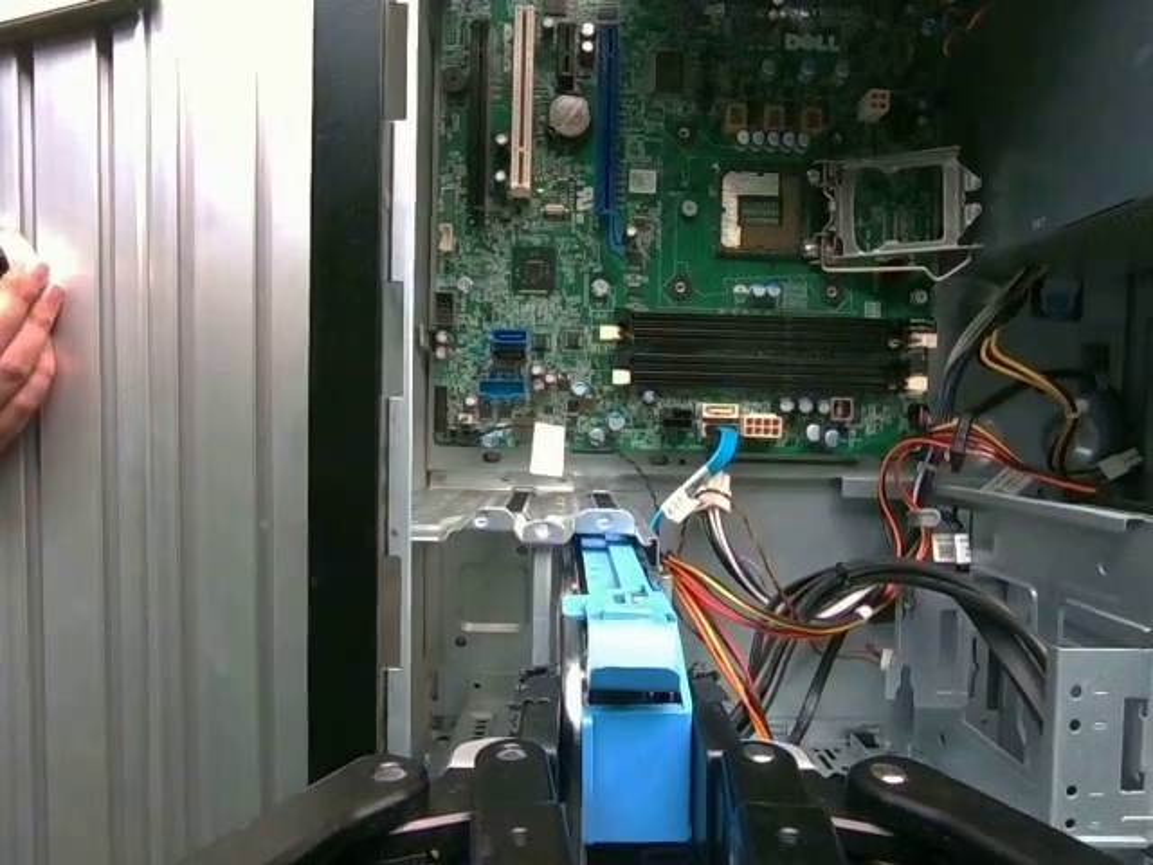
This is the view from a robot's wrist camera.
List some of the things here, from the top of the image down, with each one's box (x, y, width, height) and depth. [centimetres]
- green computer motherboard: [431, 0, 513, 458], 34.7 cm
- metal computer case: [380, 4, 773, 843], 36.7 cm
- black RAM slot: [467, 20, 23, 203], 34.0 cm
- black RAM slot: [555, 22, 21, 70], 33.6 cm
- metal CPU socket bracket: [822, 148, 160, 115], 34.2 cm

